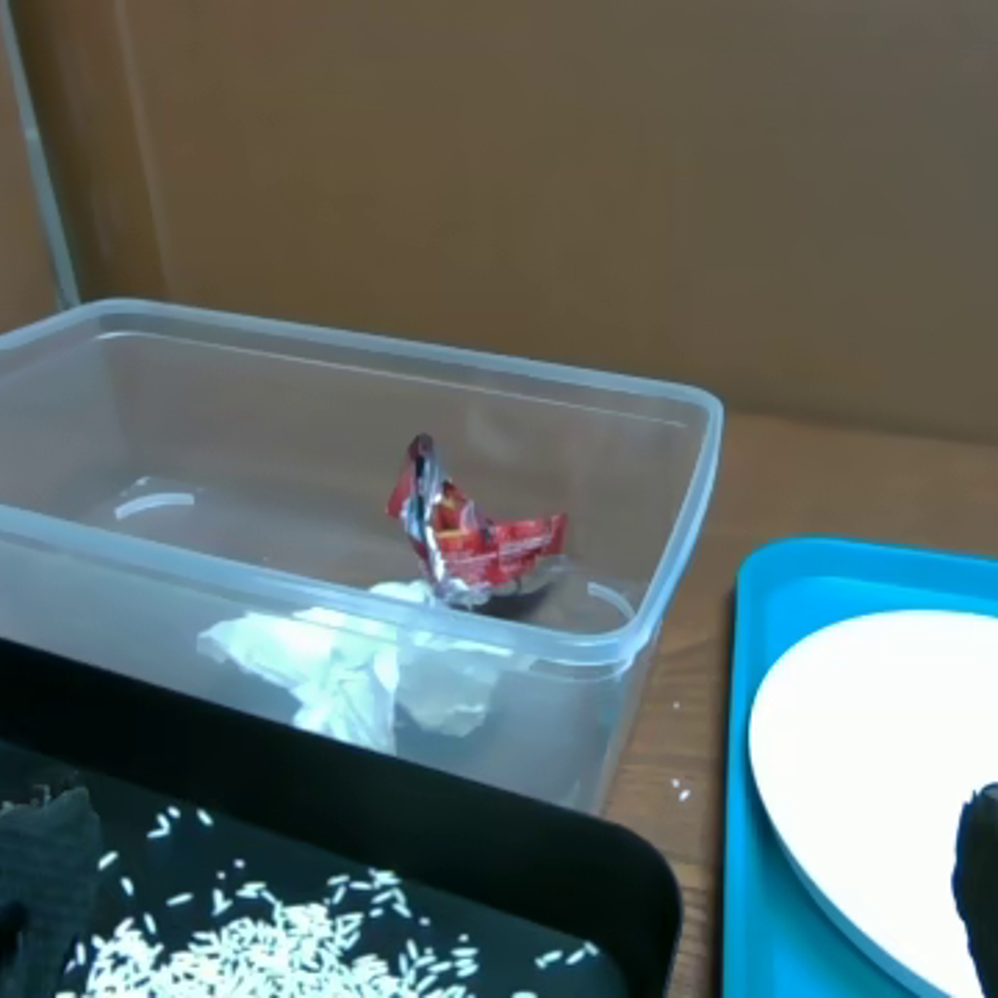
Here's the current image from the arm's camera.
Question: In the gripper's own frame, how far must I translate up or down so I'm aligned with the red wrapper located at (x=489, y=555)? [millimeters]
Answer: Down by 98 millimeters.

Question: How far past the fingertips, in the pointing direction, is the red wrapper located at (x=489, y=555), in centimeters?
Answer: 22.9 centimeters.

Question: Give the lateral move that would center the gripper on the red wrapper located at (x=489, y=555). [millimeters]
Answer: Left by 16 millimeters.

